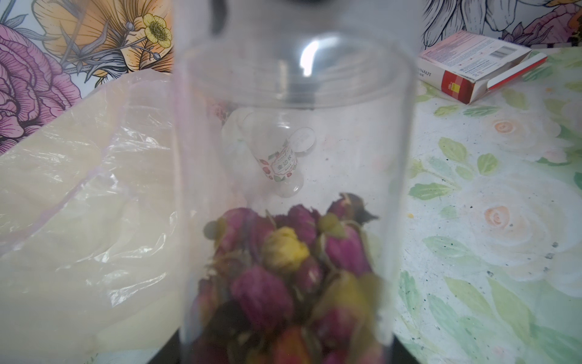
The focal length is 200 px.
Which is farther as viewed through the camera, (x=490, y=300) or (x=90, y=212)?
(x=490, y=300)

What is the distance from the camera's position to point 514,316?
21.0 cm

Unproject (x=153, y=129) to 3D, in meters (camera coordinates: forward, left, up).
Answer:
(0.148, 0.095, 0.032)

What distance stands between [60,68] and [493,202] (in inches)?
28.92

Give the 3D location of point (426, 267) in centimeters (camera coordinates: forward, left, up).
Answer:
(25.7, -17.9, -10.7)

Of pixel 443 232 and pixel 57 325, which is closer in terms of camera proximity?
pixel 57 325

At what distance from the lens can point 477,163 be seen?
304mm

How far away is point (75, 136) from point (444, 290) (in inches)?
18.62

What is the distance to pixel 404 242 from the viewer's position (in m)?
0.281

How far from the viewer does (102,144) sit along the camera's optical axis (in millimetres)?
260

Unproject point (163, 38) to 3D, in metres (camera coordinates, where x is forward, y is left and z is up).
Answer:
(0.493, 0.293, 0.312)

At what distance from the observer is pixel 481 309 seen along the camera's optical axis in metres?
0.221

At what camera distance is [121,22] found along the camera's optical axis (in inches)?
16.82

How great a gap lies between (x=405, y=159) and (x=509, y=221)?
14.3 cm

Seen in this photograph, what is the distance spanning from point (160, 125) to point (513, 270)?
1.254 feet

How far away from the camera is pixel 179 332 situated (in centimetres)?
6.8

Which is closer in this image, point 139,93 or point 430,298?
point 139,93

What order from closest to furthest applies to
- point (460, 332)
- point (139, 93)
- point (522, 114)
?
point (139, 93)
point (460, 332)
point (522, 114)

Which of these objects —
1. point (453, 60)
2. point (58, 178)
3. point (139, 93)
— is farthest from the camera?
point (453, 60)

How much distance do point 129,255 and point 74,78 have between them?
0.464 m

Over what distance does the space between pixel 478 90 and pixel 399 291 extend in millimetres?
340

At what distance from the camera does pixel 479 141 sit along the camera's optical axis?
0.321 m

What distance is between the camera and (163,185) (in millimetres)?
135
